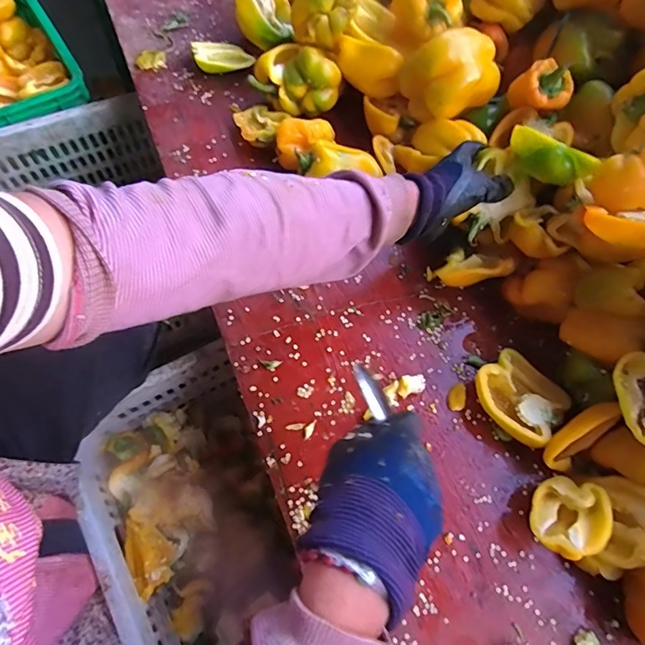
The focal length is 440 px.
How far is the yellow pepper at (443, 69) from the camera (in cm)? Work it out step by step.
Endpoints: (401, 94), (495, 51)
Physical span ~ 13.1 cm
Span in the image = sqrt((495 - 401)**2 + (94 - 51)**2) = 103 px
Distance = focal length * physical span / span in the image = 440 * 13.1 / 103 = 56.0 cm
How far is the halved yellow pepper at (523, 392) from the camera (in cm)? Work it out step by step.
Endpoints: (479, 368), (553, 431)
Physical span ~ 10.2 cm
Span in the image = sqrt((553 - 479)**2 + (431 - 368)**2) = 97 px
Distance = focal length * physical span / span in the image = 440 * 10.2 / 97 = 46.3 cm
